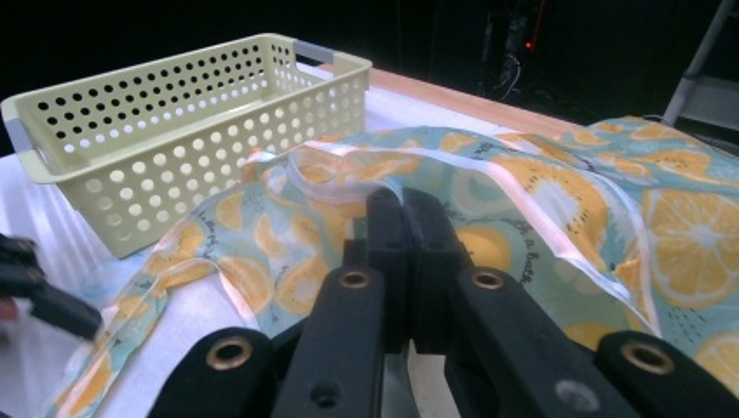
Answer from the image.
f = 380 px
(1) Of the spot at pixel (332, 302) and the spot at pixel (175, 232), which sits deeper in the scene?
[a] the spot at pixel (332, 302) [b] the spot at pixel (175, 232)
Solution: b
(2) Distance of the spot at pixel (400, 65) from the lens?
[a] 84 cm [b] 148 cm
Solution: b
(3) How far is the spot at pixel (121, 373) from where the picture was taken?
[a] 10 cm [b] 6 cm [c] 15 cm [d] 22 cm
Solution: d
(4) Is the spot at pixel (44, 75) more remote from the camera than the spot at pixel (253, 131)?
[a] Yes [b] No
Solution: a
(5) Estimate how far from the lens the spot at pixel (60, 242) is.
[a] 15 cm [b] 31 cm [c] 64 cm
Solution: b
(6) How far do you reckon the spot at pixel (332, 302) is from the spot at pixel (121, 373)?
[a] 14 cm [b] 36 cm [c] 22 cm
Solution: c
